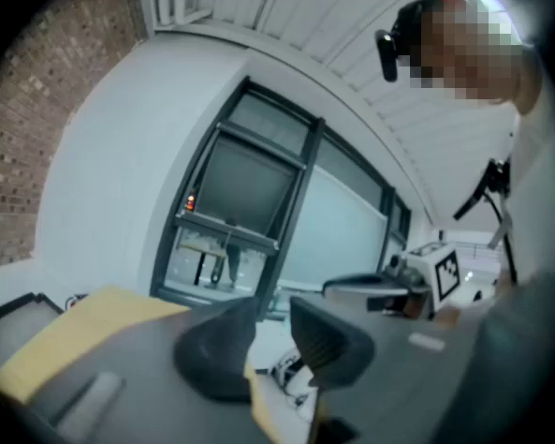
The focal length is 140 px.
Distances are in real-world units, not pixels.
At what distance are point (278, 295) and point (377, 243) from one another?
1559mm

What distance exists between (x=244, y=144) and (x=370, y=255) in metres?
2.03

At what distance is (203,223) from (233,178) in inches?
19.59

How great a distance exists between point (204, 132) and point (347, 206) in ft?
5.28

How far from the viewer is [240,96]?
1.22 m

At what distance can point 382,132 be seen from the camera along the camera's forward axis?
1.23 meters

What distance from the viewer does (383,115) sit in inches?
41.62

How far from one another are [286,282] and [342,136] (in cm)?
180.6

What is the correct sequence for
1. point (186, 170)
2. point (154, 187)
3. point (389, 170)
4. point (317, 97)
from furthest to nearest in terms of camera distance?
point (389, 170)
point (317, 97)
point (186, 170)
point (154, 187)

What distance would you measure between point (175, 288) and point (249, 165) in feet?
4.44

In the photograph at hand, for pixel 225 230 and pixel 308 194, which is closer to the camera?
pixel 225 230

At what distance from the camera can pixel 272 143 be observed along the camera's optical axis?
1.21 meters

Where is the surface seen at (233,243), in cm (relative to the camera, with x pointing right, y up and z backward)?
(-35.3, -16.9, -109.5)

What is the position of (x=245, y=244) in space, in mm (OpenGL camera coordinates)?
(-261, -181, -1132)

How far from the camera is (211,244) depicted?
4.235 feet

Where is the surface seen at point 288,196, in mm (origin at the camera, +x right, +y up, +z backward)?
(108, 247, -1343)

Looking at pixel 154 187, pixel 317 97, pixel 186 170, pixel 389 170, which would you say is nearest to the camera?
pixel 154 187

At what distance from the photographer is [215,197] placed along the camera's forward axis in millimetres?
1212

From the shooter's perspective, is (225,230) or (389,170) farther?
(389,170)

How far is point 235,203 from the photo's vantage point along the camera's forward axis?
4.191 ft

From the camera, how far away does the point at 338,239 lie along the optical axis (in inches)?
60.01

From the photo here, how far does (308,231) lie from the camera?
54.84 inches

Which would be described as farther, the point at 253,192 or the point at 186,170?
the point at 253,192
